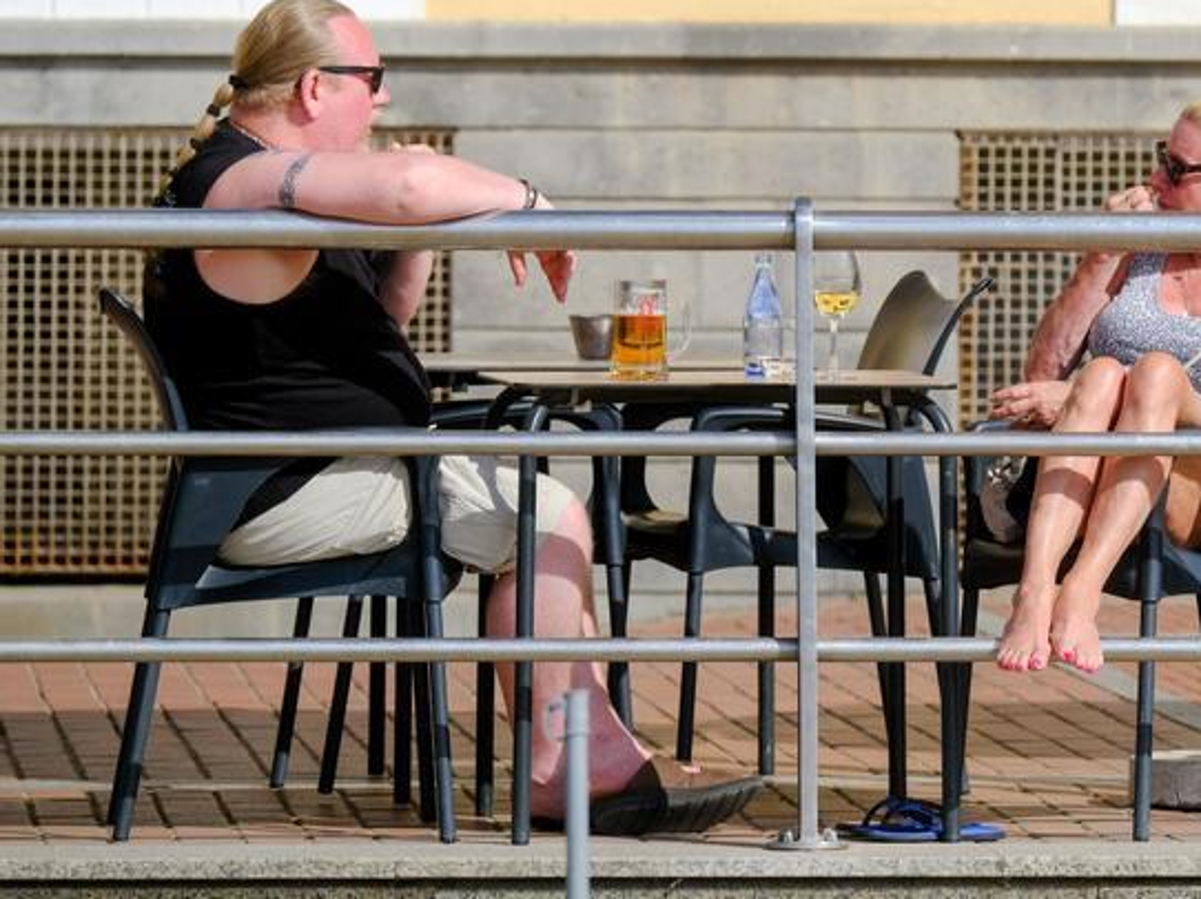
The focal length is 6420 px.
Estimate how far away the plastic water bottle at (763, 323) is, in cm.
1377.3
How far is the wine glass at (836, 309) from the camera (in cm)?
1408.6
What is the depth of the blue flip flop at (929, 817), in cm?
1178.9
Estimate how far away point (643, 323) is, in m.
12.90
